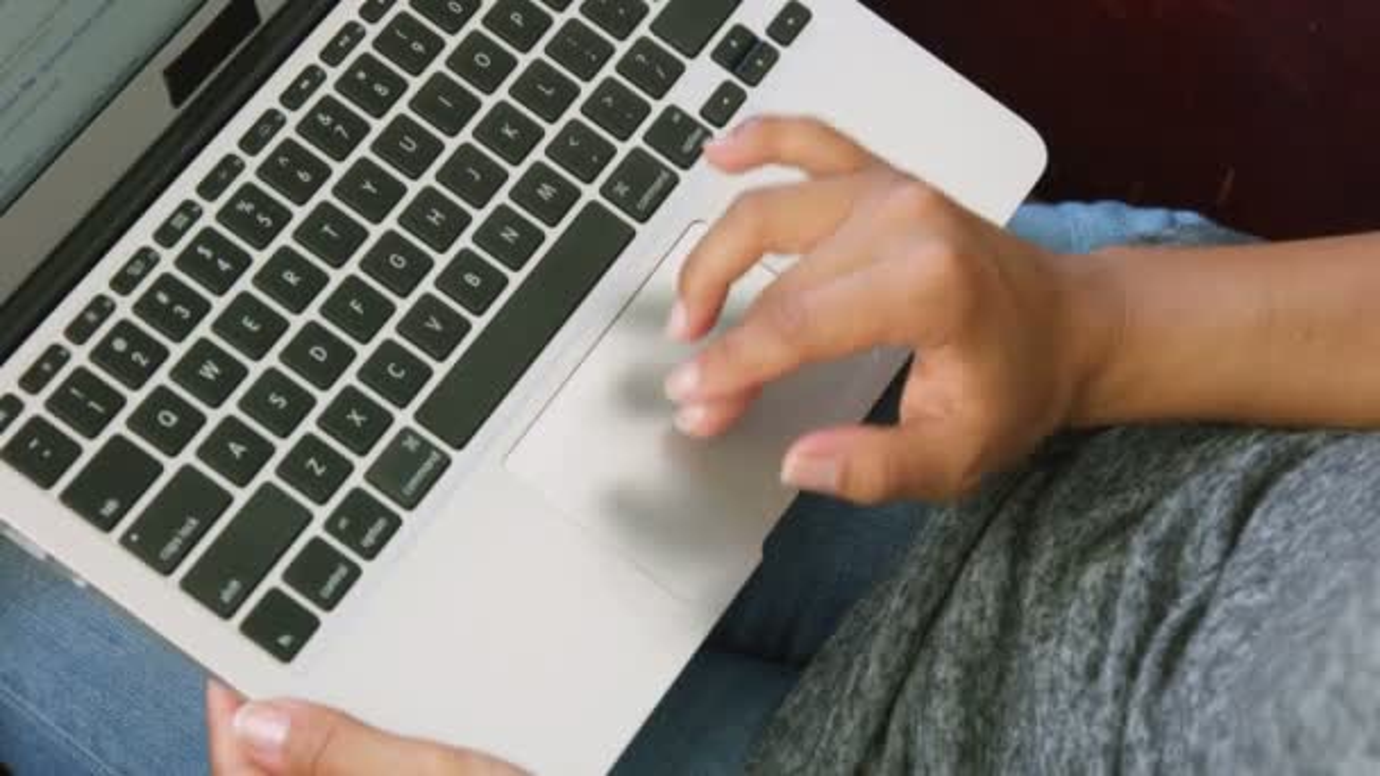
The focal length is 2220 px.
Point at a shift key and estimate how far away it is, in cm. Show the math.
Position in the image: (246, 552)
Opposite edges: (203, 604), (291, 500)
Apparent size = sqrt((291 - 203)**2 + (604 - 500)**2) = 136 px
Actual size ~ 4.0 cm
Depth = focal length * actual size / apparent size = 2220 * 4.0 / 136 = 65.3 cm
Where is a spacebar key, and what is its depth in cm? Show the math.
Position in the image: (525, 325)
Opposite edges: (436, 436), (616, 216)
Apparent size = sqrt((616 - 436)**2 + (436 - 216)**2) = 284 px
Actual size ~ 8.8 cm
Depth = focal length * actual size / apparent size = 2220 * 8.8 / 284 = 68.8 cm
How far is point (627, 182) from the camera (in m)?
0.707
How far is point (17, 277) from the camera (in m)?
0.650
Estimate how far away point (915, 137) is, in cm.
74.0
